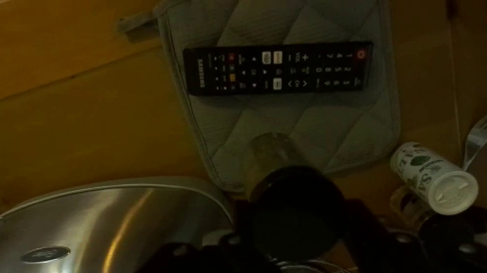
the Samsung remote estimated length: 7 inches
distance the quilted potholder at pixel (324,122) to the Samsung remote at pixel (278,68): 3 inches
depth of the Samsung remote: 13 inches
